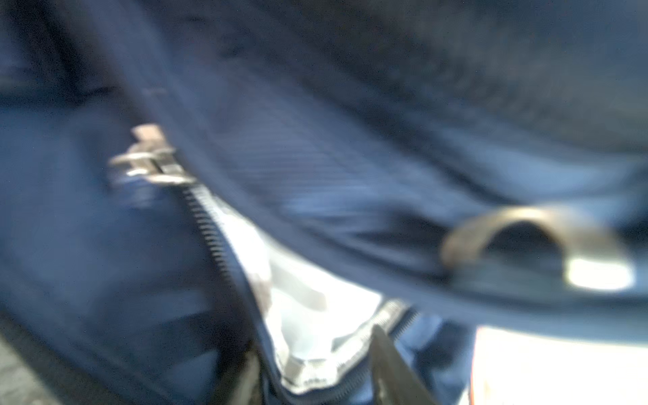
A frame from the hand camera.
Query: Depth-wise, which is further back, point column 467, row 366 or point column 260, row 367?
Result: Point column 467, row 366.
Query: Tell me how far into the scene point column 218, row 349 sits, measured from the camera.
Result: About 8.1 cm.
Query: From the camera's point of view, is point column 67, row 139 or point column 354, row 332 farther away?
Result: Point column 354, row 332.
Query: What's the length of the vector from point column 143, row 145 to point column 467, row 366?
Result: About 20.2 cm.
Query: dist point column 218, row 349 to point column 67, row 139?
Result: About 7.7 cm.
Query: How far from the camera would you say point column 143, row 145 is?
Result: About 6.8 cm.
